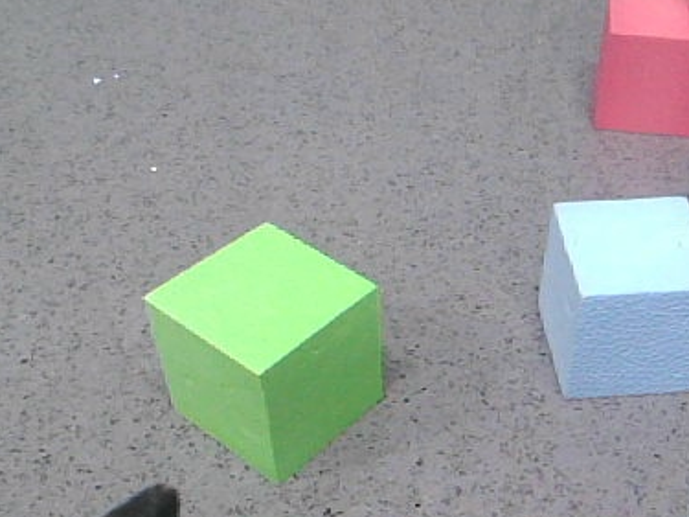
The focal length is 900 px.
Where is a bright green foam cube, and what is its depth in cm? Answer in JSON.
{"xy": [267, 328], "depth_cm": 31.4}
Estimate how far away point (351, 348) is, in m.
0.337
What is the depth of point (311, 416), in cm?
33.6
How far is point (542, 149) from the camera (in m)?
0.512
